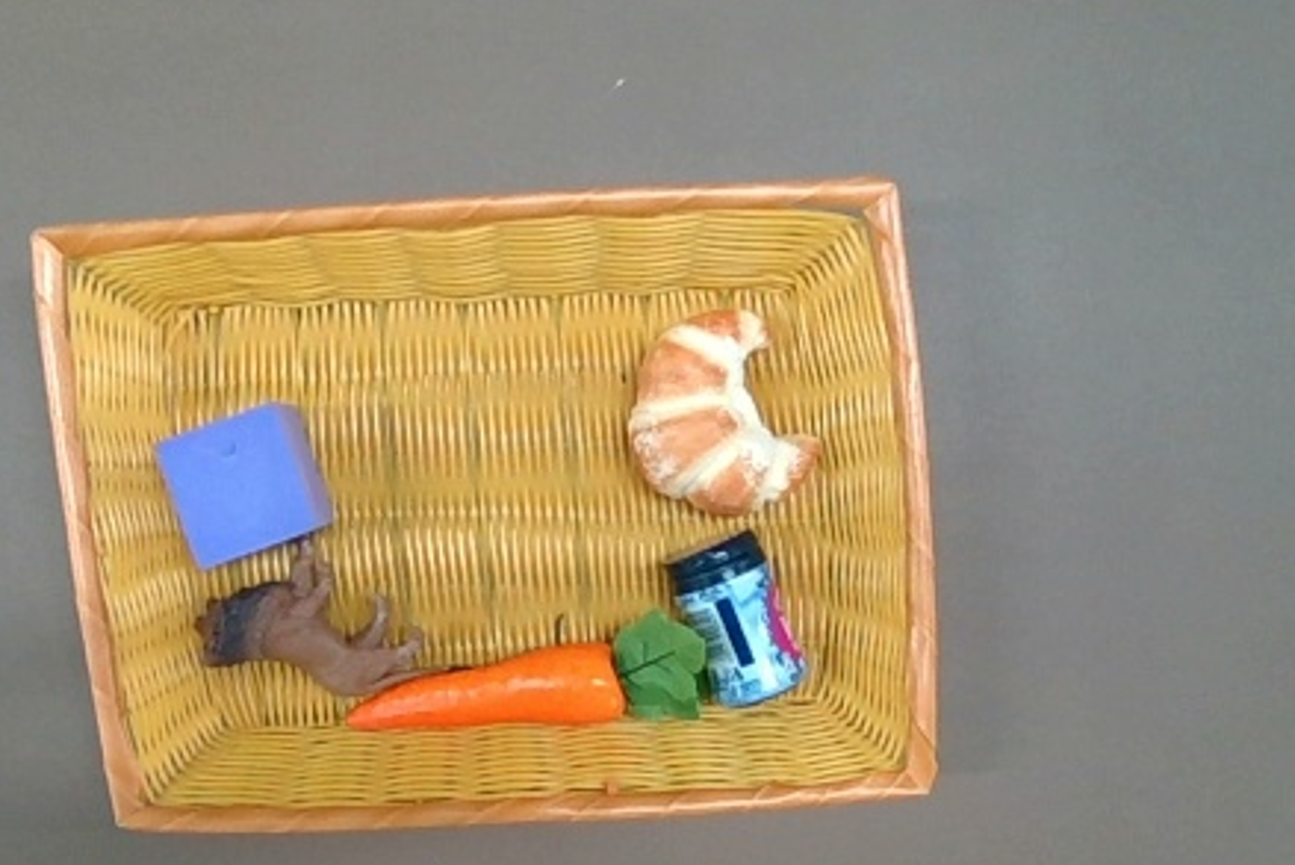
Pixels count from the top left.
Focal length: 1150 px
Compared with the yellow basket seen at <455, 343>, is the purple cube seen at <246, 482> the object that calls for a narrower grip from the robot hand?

yes

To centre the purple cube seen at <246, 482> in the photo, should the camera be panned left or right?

left

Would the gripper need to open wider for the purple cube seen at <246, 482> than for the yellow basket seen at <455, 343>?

no

